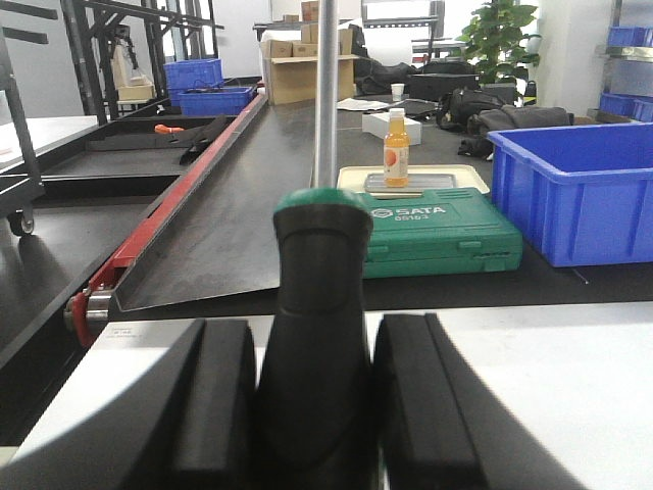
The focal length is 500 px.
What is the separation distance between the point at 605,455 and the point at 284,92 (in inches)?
95.54

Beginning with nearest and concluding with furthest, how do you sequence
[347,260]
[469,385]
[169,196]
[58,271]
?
[469,385] → [347,260] → [58,271] → [169,196]

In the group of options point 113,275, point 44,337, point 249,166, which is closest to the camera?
point 44,337

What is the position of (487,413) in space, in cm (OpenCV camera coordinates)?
(2.6, 2.9, 7.7)

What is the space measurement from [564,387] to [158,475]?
2.320ft

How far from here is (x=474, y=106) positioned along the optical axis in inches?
78.13

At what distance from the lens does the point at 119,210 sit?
158.7cm

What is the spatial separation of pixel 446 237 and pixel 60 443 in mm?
819

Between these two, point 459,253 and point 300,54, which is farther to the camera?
point 300,54

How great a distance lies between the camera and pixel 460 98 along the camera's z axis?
2029 millimetres

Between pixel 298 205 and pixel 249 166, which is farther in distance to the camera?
pixel 249 166

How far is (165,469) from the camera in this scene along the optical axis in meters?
0.07

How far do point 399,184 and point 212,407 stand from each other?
4.148ft

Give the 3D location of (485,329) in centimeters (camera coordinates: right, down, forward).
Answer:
(26.3, 16.5, 78.9)

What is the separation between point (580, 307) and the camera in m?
0.83

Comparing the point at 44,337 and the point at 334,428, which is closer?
the point at 334,428

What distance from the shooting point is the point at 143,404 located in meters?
0.08

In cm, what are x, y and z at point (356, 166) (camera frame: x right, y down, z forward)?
(11.9, -16.7, 148.3)

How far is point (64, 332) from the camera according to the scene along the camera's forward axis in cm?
89.9

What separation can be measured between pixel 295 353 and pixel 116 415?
0.03 m

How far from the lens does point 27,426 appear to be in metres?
0.76

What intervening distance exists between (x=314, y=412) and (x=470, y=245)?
79.5 cm

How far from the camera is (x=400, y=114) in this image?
1.26m
